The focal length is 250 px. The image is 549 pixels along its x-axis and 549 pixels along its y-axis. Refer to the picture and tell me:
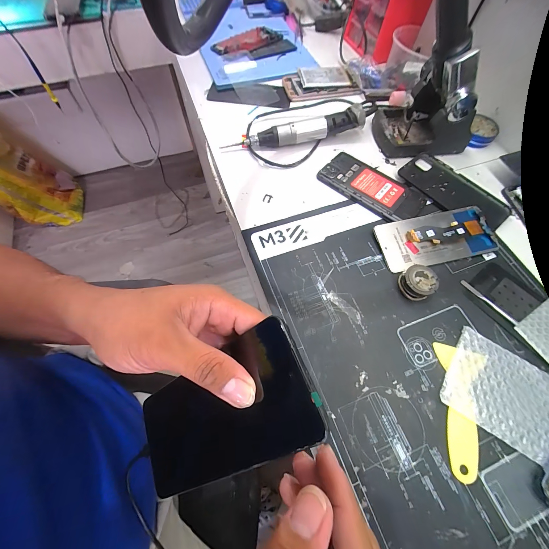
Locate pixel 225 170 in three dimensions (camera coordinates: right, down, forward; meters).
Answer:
(-0.114, -0.242, 0.594)

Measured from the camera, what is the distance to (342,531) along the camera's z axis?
0.415ft

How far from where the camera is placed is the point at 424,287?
29.9 centimetres

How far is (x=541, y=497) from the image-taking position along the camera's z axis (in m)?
0.235

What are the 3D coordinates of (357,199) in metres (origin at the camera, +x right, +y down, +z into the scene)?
(0.123, -0.112, 0.379)

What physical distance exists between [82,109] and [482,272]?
5.194 feet

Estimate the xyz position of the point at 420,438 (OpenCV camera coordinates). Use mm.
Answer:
(145, 162, 253)

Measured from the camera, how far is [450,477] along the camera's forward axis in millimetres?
239

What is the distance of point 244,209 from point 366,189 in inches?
7.34

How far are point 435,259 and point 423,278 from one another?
58mm

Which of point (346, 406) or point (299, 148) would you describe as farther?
point (299, 148)

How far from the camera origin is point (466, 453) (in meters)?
0.247

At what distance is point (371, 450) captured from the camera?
0.247 m

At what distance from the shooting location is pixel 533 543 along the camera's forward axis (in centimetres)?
22.2

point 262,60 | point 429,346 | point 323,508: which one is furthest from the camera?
point 262,60

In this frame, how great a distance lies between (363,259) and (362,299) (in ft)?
0.191

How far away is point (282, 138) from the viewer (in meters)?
0.413

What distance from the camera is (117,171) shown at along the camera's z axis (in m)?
1.481

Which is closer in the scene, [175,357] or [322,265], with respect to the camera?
[175,357]

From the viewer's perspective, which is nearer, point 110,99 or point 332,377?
point 332,377

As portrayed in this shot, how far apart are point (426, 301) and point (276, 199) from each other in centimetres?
24.6

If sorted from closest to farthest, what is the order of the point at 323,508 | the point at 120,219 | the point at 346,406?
the point at 323,508 → the point at 346,406 → the point at 120,219

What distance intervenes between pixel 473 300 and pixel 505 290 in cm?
4.7
